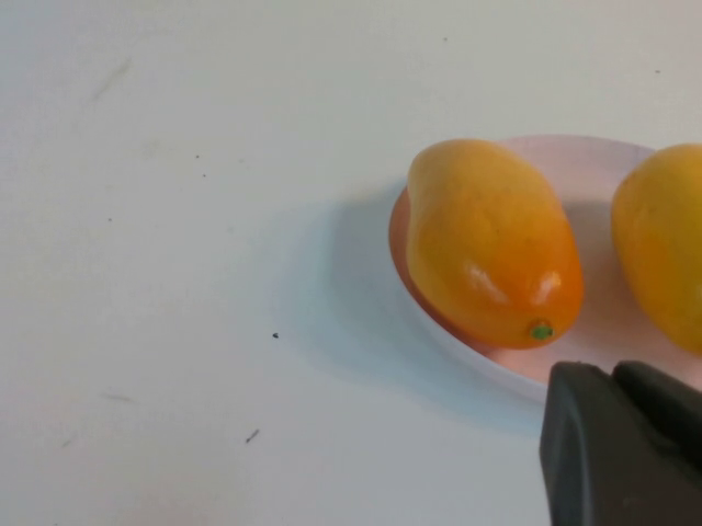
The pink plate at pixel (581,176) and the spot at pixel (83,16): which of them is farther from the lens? The spot at pixel (83,16).
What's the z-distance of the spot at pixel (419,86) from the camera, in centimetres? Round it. 45 centimetres.
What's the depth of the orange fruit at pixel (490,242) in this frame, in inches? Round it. 10 inches.
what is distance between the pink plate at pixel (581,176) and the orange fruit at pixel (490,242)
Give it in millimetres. 146 millimetres.
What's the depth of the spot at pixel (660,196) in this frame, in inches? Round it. 11 inches.
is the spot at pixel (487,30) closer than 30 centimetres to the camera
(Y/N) N.
